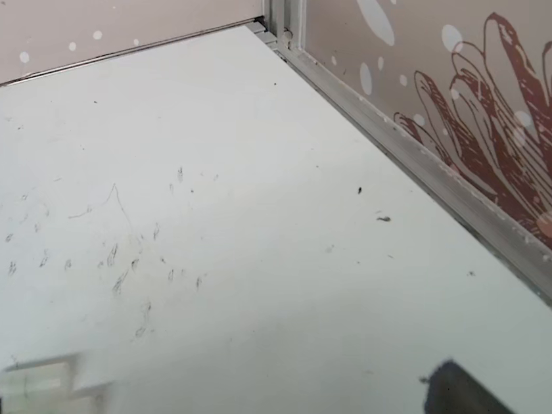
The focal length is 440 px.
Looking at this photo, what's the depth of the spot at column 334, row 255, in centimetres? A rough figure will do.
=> about 27 centimetres
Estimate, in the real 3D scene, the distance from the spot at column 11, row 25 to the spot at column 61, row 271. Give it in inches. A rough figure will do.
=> about 11 inches
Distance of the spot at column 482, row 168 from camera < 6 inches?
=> nope
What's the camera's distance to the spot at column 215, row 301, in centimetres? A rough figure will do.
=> about 24 centimetres
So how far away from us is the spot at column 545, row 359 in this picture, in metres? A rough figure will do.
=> about 0.23 metres
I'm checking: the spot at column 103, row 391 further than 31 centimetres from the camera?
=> nope
